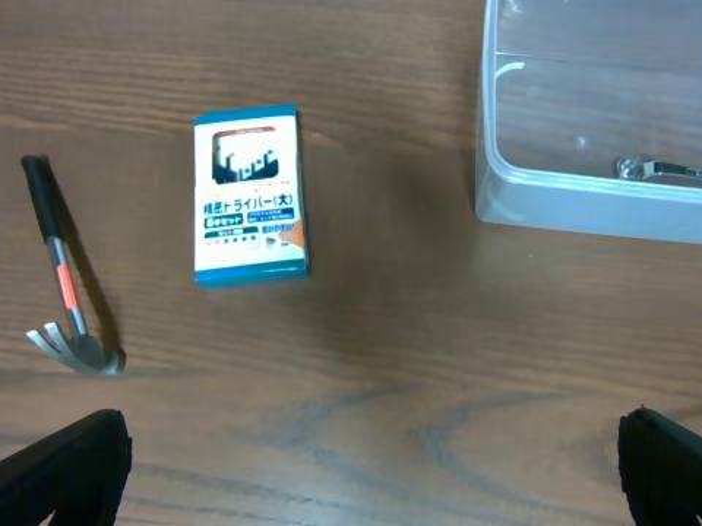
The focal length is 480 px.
Depth check: which is nearer the camera, the point at column 192, row 149 or the point at column 225, row 354? Reply in plain English.

The point at column 225, row 354 is nearer the lens.

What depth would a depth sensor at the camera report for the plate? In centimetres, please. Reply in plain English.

This photo doesn't show any plate.

Where in the image can you see a small hammer?

column 66, row 278

How far is the container at column 650, row 206 from where the picture was taken? In centimetres, please. Reply in plain English.

The container at column 650, row 206 sits about 27.3 cm away.

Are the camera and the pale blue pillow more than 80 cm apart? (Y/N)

This photo doesn't show any pale blue pillow.

Could you tell me how far apart the point at column 452, row 97 and the point at column 334, row 181 really are? In centimetres, please. Reply in plain English.

About 12.5 cm, straight-line.

